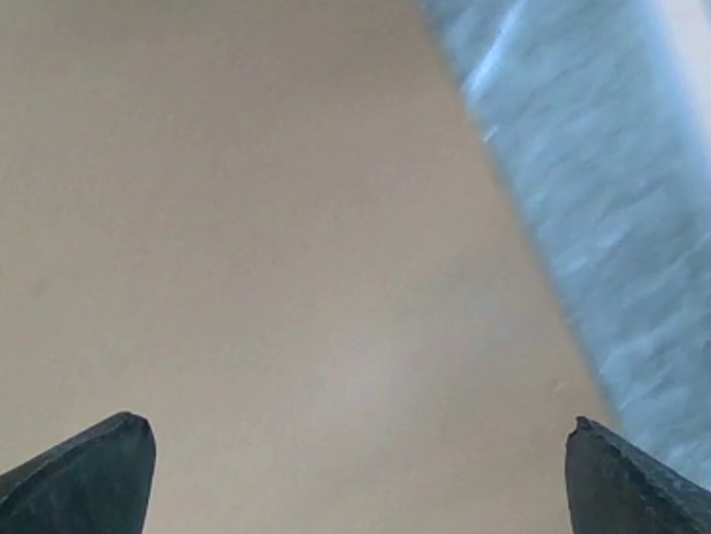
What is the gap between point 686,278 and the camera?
11.25 inches

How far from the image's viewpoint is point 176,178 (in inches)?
10.68

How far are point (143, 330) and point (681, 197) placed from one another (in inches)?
7.39

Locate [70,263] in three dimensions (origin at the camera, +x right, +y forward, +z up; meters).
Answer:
(-0.094, 0.280, 0.001)

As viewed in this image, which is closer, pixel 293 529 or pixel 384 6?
pixel 384 6

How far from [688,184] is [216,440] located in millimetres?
187

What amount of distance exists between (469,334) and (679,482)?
0.599 feet

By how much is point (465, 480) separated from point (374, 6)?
170 millimetres

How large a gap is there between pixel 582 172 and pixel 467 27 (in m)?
0.06

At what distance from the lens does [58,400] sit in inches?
11.63

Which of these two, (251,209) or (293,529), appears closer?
(251,209)

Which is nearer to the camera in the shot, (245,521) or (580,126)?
(580,126)

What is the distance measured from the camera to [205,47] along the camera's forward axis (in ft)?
0.85

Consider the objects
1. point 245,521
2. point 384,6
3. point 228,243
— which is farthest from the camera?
point 245,521

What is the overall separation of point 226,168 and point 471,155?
7.8 cm

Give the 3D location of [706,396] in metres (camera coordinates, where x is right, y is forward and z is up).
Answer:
(0.130, 0.300, -0.048)

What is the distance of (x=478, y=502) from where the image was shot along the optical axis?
1.021ft

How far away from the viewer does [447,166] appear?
27.1cm

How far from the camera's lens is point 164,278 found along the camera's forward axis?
28.2 centimetres

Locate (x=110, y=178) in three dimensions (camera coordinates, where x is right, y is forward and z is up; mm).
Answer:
(-78, 271, 28)

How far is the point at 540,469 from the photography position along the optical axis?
12.05 inches

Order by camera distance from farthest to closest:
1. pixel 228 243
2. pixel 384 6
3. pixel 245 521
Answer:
pixel 245 521
pixel 228 243
pixel 384 6

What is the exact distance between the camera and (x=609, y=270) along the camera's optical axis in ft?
0.93
